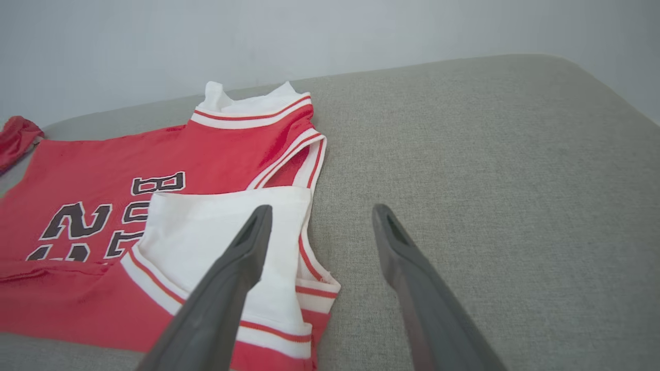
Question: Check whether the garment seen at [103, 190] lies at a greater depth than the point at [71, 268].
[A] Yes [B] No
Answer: [A] Yes

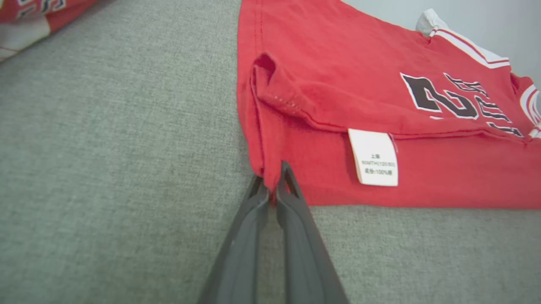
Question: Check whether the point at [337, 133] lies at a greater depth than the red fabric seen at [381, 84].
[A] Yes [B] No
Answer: [B] No

